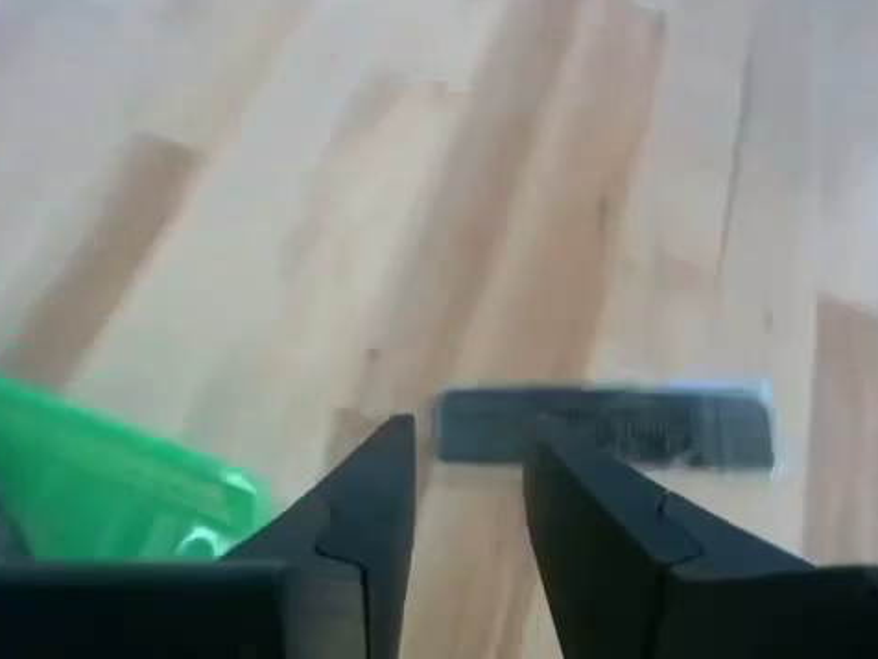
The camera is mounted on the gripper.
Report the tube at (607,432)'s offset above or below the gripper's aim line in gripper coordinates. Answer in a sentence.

For the arm to point straight at the tube at (607,432), its up/down shift in the gripper frame is 2.3 in down.

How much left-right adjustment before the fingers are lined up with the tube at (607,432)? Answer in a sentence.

Measured left/right from the fingertips, the tube at (607,432) sits 2.4 in to the right.

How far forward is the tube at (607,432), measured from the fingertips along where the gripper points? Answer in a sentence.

Along the gripper's pointing direction, the tube at (607,432) lies ahead of the fingertips by 4.1 in.

